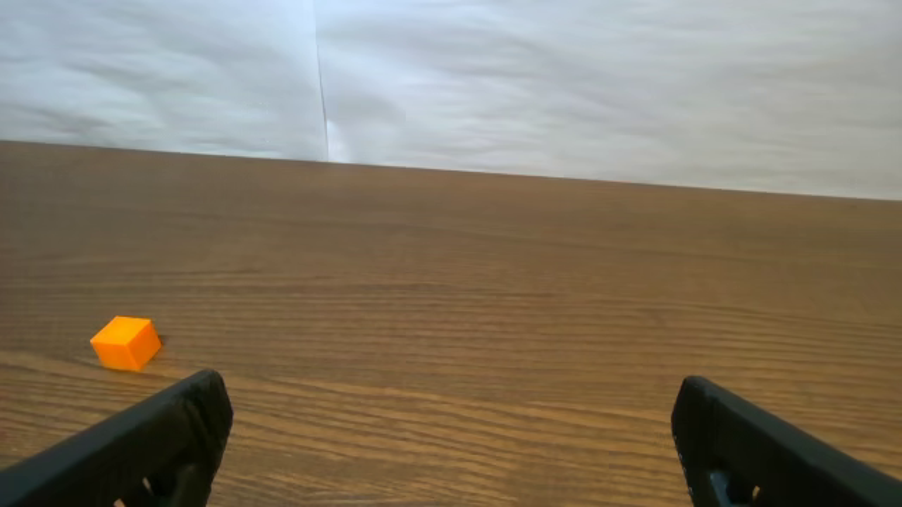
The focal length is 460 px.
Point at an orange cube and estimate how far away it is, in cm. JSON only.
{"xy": [127, 344], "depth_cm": 30.9}
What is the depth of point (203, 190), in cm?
56.4
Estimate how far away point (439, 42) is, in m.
0.552
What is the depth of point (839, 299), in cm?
41.7
